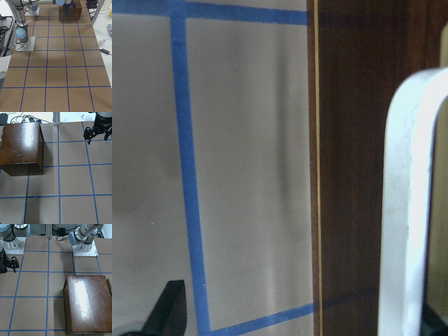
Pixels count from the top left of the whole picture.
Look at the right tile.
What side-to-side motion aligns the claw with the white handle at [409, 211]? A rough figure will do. Right by 5 centimeters
